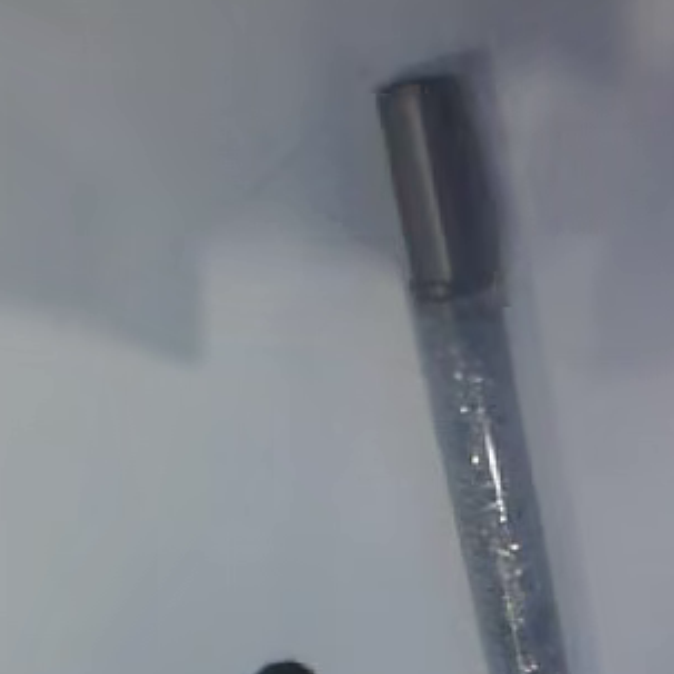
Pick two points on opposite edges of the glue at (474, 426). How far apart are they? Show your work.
Real size: about 1.6 cm
Endpoints: (436, 433), (522, 418)
Size in pixels = sqrt((522 - 436)^2 + (433 - 418)^2) = 87 px
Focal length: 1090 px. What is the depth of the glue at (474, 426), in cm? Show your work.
Depth = focal length * real size / size in pixels = 1090 * 1.6 / 87 = 20.0 cm
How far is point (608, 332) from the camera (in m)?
0.191
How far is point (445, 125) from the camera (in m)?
0.165
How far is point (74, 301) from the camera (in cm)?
17.2
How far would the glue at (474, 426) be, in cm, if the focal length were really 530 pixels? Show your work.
Depth = focal length * real size / size in pixels = 530 * 1.6 / 87 = 9.7 cm
